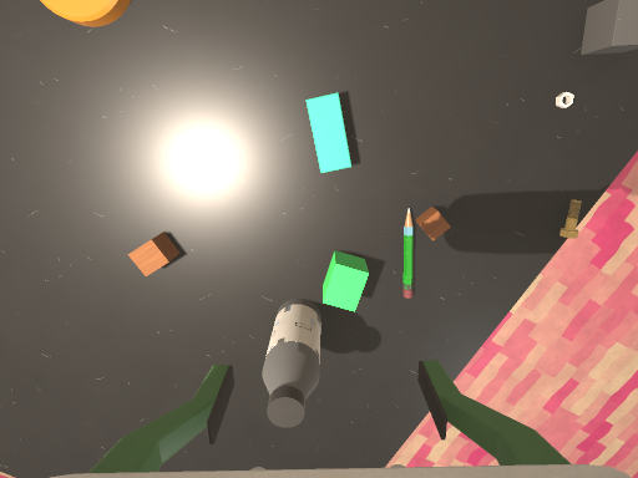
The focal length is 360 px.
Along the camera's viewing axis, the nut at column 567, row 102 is 351 mm out.
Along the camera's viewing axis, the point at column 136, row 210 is 393 mm out.
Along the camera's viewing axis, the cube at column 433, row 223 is 369 mm out.
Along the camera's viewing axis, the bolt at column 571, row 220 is 377 mm out.
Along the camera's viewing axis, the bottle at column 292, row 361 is 313 mm out.
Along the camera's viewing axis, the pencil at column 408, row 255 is 393 mm out.
